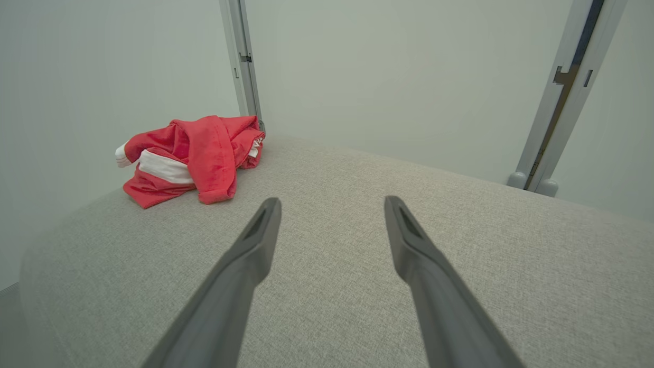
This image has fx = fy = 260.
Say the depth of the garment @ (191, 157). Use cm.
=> I'd estimate 36.2 cm.
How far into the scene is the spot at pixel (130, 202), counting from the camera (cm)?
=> Close to 38.4 cm.
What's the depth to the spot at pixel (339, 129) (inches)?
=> It's 37.4 in away.
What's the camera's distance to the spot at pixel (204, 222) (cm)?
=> The camera is 32.9 cm from the spot at pixel (204, 222).
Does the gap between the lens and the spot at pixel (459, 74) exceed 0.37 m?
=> Yep
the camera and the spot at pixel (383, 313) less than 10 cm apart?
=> Nope
